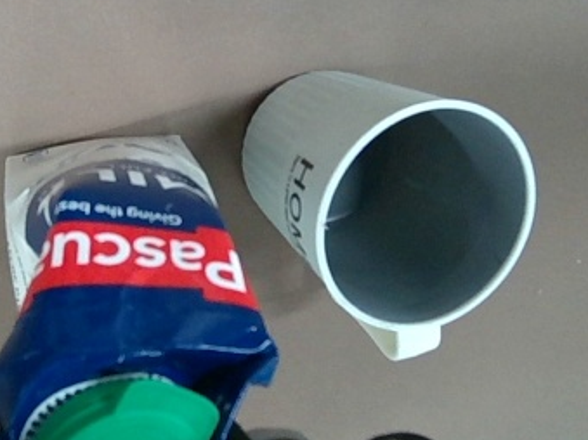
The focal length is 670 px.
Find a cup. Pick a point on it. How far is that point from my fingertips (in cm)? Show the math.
Where the fingertips would meet: at (155, 427), depth ≈ 16.4 cm
Cup: at (398, 187), depth ≈ 30.5 cm
Ahead = object depth - fingertip depth = 30.5 - 16.4 = 14.1 cm
Right of the fingertips ≈ 10.1 cm
Down from the fingertips ≈ -5.6 cm
Distance = √(ahead² + right² + down²) = √(14.1² + 10.1² + (-5.6)²) = 18.2 cm
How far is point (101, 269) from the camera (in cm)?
13.1
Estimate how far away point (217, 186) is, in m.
0.31
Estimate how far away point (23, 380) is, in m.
0.11
